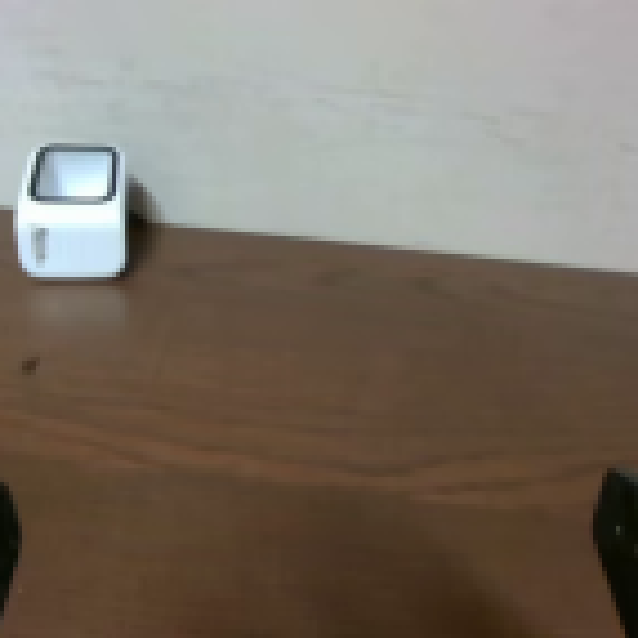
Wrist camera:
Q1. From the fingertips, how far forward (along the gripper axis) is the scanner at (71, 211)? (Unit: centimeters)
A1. 38.1 centimeters

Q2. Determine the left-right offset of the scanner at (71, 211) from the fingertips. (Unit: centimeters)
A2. left by 18.3 centimeters

